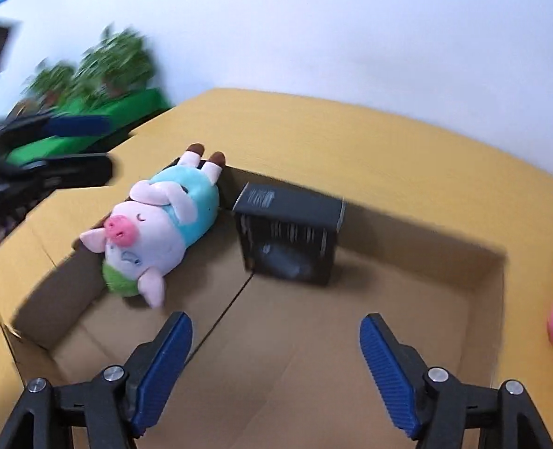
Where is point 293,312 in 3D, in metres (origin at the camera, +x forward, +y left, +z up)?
(0.294, -0.018, -0.093)

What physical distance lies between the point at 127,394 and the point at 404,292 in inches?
11.87

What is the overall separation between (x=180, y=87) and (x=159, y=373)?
1.187 m

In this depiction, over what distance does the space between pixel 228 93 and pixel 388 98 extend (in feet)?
1.724

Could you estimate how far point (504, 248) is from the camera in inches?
13.31

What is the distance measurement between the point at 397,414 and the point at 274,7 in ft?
2.937

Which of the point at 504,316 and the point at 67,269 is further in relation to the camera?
the point at 67,269

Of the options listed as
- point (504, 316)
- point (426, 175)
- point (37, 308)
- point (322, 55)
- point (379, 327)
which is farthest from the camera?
point (322, 55)

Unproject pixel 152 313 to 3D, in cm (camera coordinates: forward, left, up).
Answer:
(30.0, 14.4, -10.3)

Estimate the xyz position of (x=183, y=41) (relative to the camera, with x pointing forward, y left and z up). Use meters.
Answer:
(0.864, 0.342, 0.685)

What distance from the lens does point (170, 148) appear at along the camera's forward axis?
0.618 metres

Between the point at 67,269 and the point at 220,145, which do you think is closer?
the point at 67,269

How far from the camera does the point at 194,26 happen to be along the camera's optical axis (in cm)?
80.0

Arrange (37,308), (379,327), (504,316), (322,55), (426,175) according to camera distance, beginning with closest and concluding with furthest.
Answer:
(379,327), (504,316), (37,308), (426,175), (322,55)

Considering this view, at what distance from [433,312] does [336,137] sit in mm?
431

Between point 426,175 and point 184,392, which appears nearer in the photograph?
point 184,392

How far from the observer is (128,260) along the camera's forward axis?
275 millimetres

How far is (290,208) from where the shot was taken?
0.265 m

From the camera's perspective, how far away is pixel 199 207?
0.322m

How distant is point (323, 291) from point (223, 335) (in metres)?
0.120

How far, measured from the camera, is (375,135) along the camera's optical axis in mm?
599

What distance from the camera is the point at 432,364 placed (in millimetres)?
230

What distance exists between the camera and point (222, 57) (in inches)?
33.30
